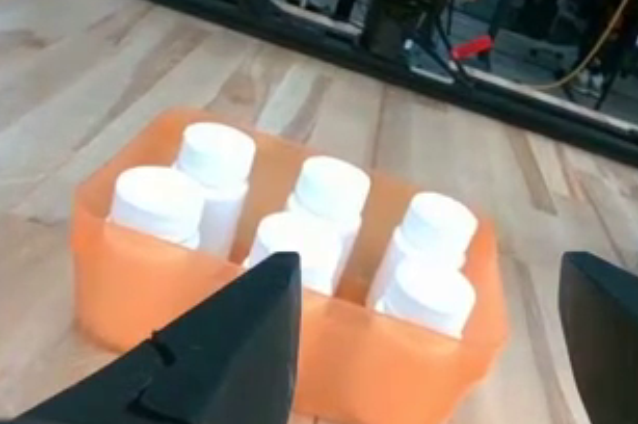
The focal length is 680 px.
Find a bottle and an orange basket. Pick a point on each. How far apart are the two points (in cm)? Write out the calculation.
Bottle: at (158, 204), depth ≈ 26.0 cm
Orange basket: at (389, 375), depth ≈ 27.2 cm
Offset across the image ≈ 11.2 cm
Depth offset = 27.2 - 26.0 = 1.2 cm
Distance = sqrt(offset across the image^2 + depth offset^2) = sqrt(11.2^2 + 1.2^2) = 11.3 cm
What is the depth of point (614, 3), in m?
4.09
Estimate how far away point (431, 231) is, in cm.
29.8
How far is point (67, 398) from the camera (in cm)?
6.4
